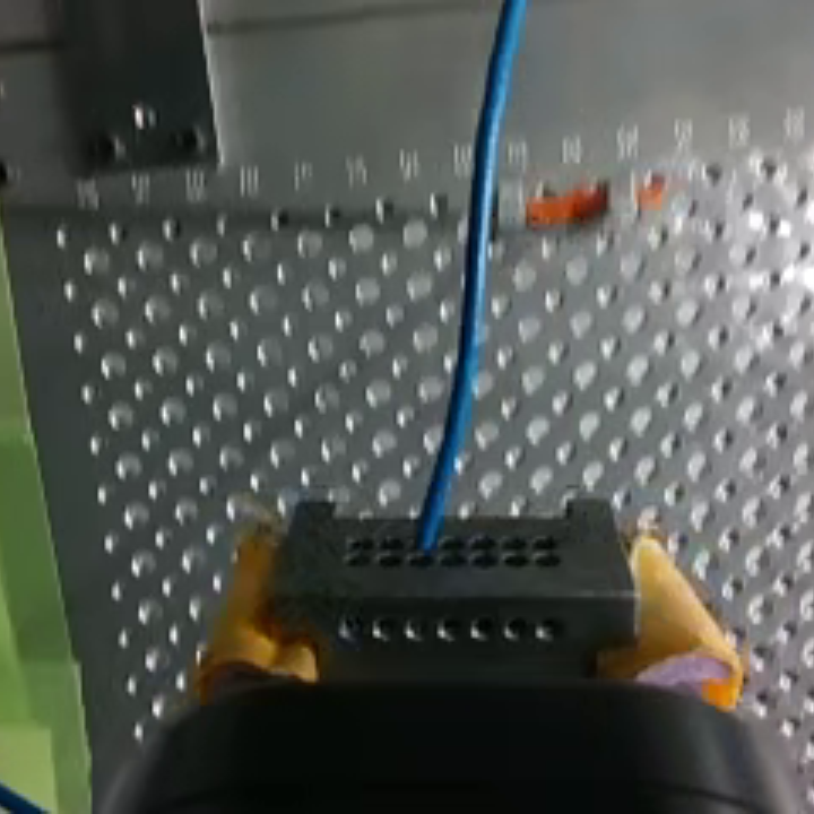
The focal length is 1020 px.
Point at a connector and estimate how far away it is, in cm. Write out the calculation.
Location: (452, 568)
Endpoints: (273, 590), (632, 590)
Size in pixels = 632 - 273 = 359 px
True size ≈ 4.1 cm
Depth = focal length * true size / size in pixels = 1020 * 4.1 / 359 = 11.6 cm
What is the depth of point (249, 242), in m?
0.381
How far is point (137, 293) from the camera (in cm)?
38.6
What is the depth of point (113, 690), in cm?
41.3
